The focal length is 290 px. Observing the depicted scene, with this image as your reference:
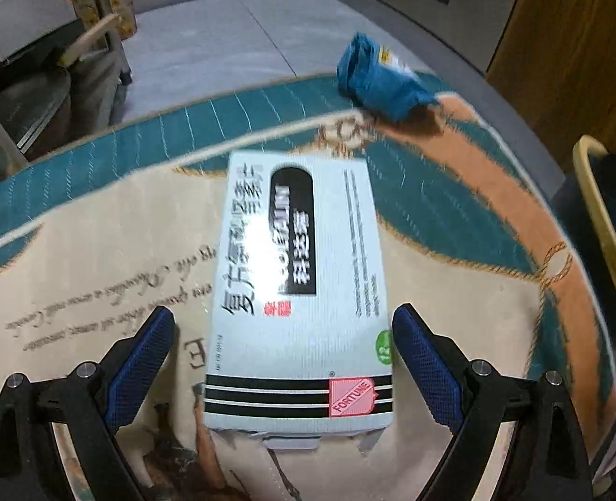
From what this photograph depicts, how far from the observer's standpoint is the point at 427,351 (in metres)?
0.085

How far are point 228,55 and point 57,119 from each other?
22.21 inches

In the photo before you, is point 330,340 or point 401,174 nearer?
point 330,340

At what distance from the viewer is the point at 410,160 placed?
172 mm

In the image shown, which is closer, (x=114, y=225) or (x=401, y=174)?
(x=114, y=225)

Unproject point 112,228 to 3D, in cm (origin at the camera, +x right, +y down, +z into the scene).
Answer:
(-10.6, -1.1, 13.1)

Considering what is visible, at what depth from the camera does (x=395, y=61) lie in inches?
6.11

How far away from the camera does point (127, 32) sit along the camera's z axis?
2.193 ft

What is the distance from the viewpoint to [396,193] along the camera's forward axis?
0.159 meters

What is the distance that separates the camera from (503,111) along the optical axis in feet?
1.706

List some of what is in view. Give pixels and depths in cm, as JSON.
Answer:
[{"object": "mat", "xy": [106, 253], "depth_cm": 12.5}, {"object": "white medicine box", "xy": [298, 291], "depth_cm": 11.1}, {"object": "crumpled blue wrapper", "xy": [378, 74], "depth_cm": 15.7}]

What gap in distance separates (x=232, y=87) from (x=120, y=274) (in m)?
0.572

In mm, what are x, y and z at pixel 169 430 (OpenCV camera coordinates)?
(-57, 79, 96)

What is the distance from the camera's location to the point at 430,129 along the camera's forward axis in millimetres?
187

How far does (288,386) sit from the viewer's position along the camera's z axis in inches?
3.78

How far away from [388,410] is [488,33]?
2.569ft

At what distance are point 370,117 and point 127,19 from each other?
109.2 centimetres

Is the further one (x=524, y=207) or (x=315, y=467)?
(x=524, y=207)
